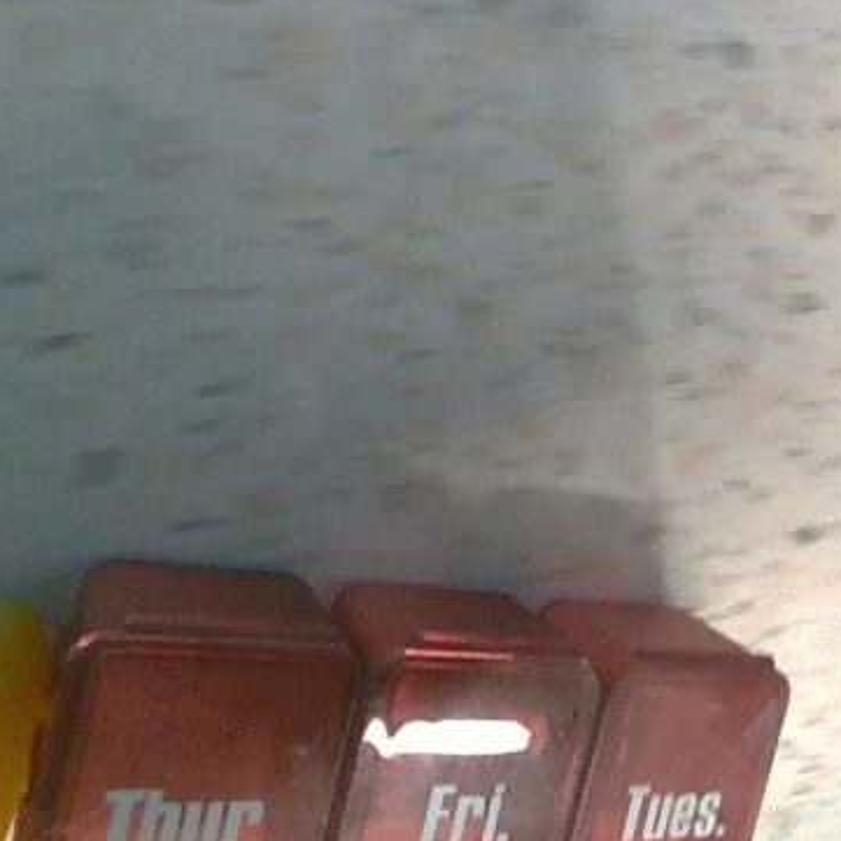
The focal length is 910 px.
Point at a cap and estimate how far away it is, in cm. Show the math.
Position in the image: (192, 739)
Endpoints: (50, 720), (340, 746)
Size in pixels = √((340 − 50)² + (746 − 720)²) = 291 px
Real size ≈ 2.7 cm
Depth = focal length × real size / size in pixels = 910 × 2.7 / 291 = 8.4 cm
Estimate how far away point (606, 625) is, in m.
0.113
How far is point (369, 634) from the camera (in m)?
0.095
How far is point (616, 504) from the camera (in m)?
0.126
